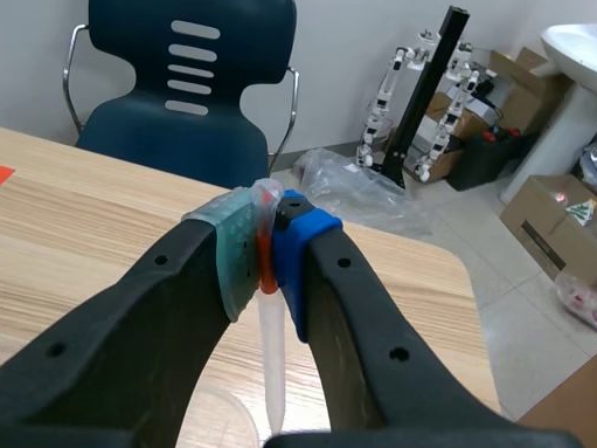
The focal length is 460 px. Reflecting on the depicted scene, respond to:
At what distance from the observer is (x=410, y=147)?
1922mm

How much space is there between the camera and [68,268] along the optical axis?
0.420 m

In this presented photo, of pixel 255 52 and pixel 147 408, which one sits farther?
pixel 255 52

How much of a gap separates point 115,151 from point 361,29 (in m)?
0.930

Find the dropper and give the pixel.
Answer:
(272, 371)

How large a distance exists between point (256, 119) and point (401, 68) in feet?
1.765

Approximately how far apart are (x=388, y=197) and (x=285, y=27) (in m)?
0.851

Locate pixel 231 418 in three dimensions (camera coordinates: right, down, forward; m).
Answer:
(-0.039, 0.115, 0.277)

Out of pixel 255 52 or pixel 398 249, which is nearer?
pixel 398 249

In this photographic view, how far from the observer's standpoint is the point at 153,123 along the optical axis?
3.628 ft

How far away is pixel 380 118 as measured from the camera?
171.0 centimetres

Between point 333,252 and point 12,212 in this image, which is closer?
point 333,252

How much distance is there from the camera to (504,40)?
77.58 inches

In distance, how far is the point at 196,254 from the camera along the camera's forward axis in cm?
9.3

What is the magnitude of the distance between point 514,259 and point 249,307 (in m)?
1.589

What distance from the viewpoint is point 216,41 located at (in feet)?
3.386

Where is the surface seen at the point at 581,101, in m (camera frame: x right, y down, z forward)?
(1.104, -0.478, 1.718)

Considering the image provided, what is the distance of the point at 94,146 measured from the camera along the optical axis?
1029mm
